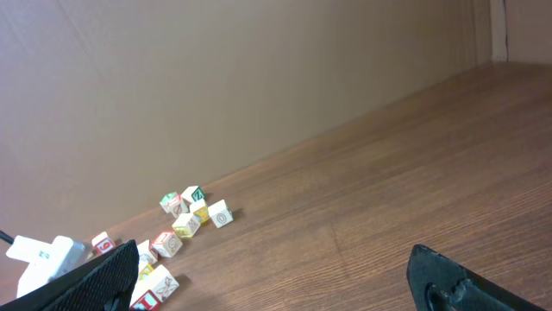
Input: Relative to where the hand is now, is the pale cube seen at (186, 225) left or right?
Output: left
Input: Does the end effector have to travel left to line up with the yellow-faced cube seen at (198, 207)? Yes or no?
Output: Yes.
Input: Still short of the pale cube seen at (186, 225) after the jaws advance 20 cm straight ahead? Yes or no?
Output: Yes.
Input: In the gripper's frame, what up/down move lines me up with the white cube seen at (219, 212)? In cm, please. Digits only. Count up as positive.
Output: -21
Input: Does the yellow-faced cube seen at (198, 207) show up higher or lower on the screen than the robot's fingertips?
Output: Higher.
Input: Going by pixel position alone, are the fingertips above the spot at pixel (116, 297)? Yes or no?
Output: Yes.
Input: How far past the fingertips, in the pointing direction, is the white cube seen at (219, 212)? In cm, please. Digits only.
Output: 31
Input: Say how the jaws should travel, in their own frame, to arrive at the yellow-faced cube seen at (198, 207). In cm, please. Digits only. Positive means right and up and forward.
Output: (-13, -22, 34)
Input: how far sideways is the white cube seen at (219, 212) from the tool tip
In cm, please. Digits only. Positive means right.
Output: -9
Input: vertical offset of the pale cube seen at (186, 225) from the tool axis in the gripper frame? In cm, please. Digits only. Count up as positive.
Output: -23
